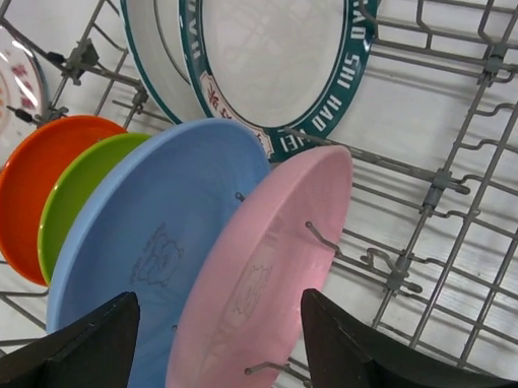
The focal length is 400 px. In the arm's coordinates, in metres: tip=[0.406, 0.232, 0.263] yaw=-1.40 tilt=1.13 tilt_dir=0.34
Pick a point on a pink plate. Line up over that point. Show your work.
Pink plate: at (262, 295)
Spot straight below the gripper: (312, 320)
Error right in the picture ≈ -0.015 m
Error up in the picture ≈ 0.013 m
Picture right, in the arm's axes = (cos(yaw), sin(yaw)) = (cos(-1.40), sin(-1.40)) = (0.170, -0.985)
Picture up, in the arm's axes = (-sin(yaw), cos(yaw)) = (0.985, 0.170)
Move = error right × picture right + error up × picture up = -0.015 × (0.170, -0.985) + 0.013 × (0.985, 0.170) = (0.010, 0.017) m
Target = tip + move = (0.406, 0.232) + (0.010, 0.017) = (0.416, 0.249) m
Length of the move = √(0.010² + 0.017²) = 0.01972 m
Already lined up (within 0.02 m)? 0.01972 < 0.02, so yes
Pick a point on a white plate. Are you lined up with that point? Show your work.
White plate: at (150, 51)
Spot straight below the gripper: (312, 320)
Error right in the picture ≈ -0.063 m
Error up in the picture ≈ 0.158 m
Picture right, in the arm's axes = (cos(yaw), sin(yaw)) = (cos(-1.40), sin(-1.40)) = (0.170, -0.985)
Picture up, in the arm's axes = (-sin(yaw), cos(yaw)) = (0.985, 0.170)
Move = error right × picture right + error up × picture up = -0.063 × (0.170, -0.985) + 0.158 × (0.985, 0.170) = (0.145, 0.089) m
Target = tip + move = (0.406, 0.232) + (0.145, 0.089) = (0.551, 0.321) m
Length of the move = √(0.145² + 0.089²) = 0.170 m
Lined up (within 0.02 m)? 0.170 ≥ 0.02, so no
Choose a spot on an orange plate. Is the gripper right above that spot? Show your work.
Orange plate: at (23, 183)
Spot straight below the gripper: (312, 320)
Error right in the picture ≈ -0.181 m
Error up in the picture ≈ 0.097 m
Picture right, in the arm's axes = (cos(yaw), sin(yaw)) = (cos(-1.40), sin(-1.40)) = (0.170, -0.985)
Picture up, in the arm's axes = (-sin(yaw), cos(yaw)) = (0.985, 0.170)
Move = error right × picture right + error up × picture up = -0.181 × (0.170, -0.985) + 0.097 × (0.985, 0.170) = (0.065, 0.195) m
Target = tip + move = (0.406, 0.232) + (0.065, 0.195) = (0.471, 0.427) m
Length of the move = √(0.065² + 0.195²) = 0.206 m
Lined up (within 0.02 m)? 0.206 ≥ 0.02, so no
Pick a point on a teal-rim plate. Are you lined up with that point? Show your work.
Teal-rim plate: at (282, 61)
Spot straight below the gripper: (312, 320)
Error right in the picture ≈ 0.004 m
Error up in the picture ≈ 0.191 m
Picture right, in the arm's axes = (cos(yaw), sin(yaw)) = (cos(-1.40), sin(-1.40)) = (0.170, -0.985)
Picture up, in the arm's axes = (-sin(yaw), cos(yaw)) = (0.985, 0.170)
Move = error right × picture right + error up × picture up = 0.004 × (0.170, -0.985) + 0.191 × (0.985, 0.170) = (0.189, 0.029) m
Target = tip + move = (0.406, 0.232) + (0.189, 0.029) = (0.595, 0.261) m
Length of the move = √(0.189² + 0.029²) = 0.191 m
Lined up (within 0.02 m)? 0.191 ≥ 0.02, so no
